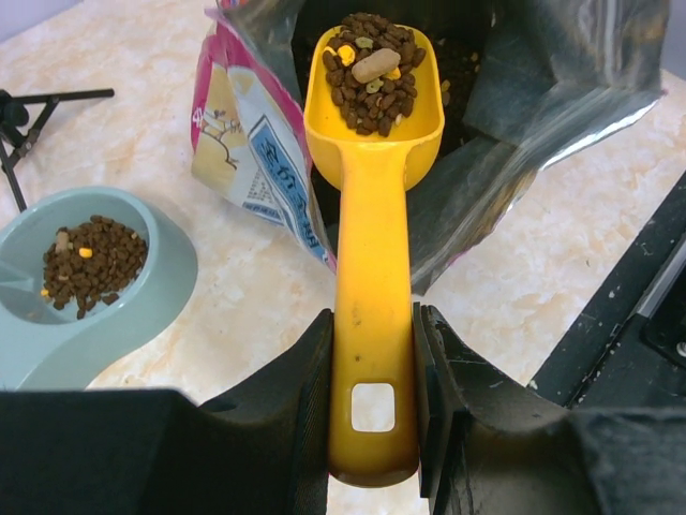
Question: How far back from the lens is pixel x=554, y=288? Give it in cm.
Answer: 42

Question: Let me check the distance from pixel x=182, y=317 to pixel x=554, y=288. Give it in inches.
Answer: 13

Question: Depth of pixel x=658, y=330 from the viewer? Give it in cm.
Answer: 39

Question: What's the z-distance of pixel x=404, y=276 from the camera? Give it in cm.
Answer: 13

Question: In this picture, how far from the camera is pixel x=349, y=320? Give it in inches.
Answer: 5

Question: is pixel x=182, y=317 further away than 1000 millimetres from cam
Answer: Nope.

